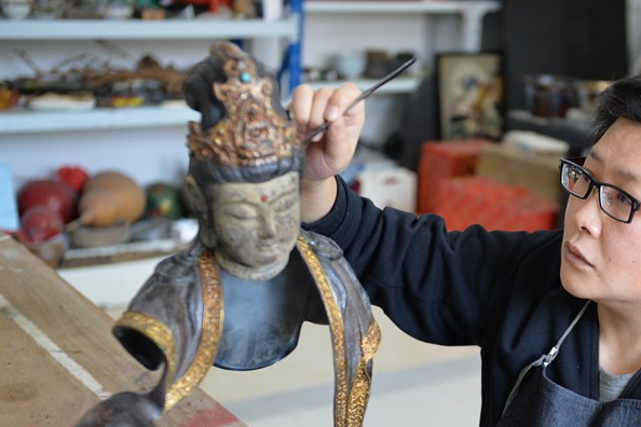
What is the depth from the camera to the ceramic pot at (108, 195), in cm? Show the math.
Edge pixels: (79, 200), (146, 200)
Real span parallel to the image plane ≈ 25.0 cm
Span in pixels = 146 − 79 = 67 px
Focal length ≈ 1000 px
Depth = focal length × real span ÷ span in pixels = 1000 × 25.0 ÷ 67 = 373.1 cm
